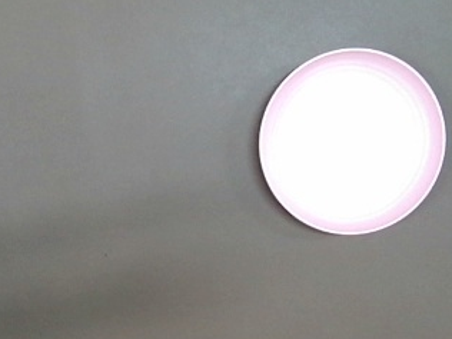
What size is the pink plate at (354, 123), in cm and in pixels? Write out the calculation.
Real span ≈ 19.6 cm
Edges: (259, 141), (445, 141)
Apparent span = 445 − 259 = 186 px
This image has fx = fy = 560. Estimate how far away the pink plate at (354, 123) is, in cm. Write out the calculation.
Distance from the camera = focal length × real span / apparent span = 560 × 19.6 / 186 = 59.0 cm
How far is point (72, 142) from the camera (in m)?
0.614
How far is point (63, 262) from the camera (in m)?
0.631
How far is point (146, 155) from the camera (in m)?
0.613
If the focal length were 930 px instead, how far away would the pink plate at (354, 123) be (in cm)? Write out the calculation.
Distance from the camera = focal length × real span / apparent span = 930 × 19.6 / 186 = 98.0 cm
